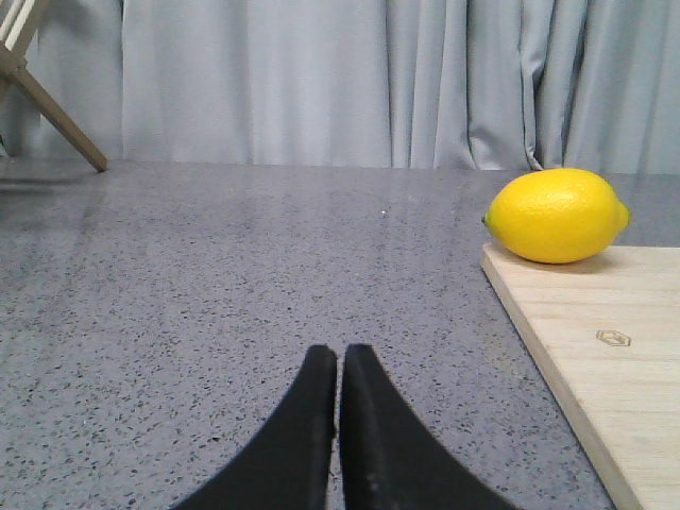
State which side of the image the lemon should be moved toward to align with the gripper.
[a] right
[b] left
[b] left
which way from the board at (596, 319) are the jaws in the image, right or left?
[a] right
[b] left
[b] left
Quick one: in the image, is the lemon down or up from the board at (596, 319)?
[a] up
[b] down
[a] up
